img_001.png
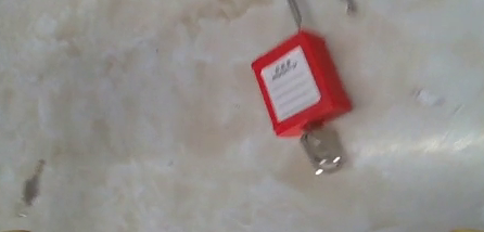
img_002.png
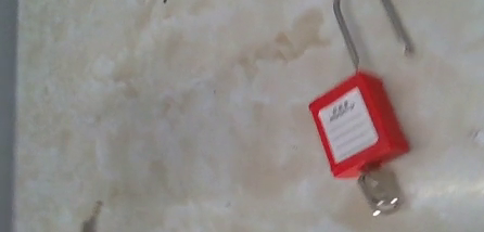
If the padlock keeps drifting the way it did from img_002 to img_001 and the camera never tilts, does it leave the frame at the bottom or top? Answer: Top.
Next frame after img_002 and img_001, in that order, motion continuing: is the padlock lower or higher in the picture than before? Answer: Higher.
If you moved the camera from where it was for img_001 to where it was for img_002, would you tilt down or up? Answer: Up.
